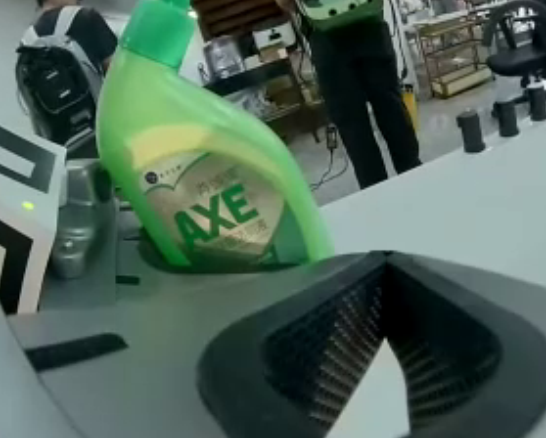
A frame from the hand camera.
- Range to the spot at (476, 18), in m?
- 1.994 metres.
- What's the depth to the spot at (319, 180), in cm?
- 201.4 centimetres.
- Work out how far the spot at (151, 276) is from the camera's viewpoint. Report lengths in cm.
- 14.5 centimetres.
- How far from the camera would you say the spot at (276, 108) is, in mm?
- 2920 millimetres.
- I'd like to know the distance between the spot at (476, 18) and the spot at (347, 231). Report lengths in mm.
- 3072 millimetres.
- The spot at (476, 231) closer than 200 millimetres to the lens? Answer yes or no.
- No.
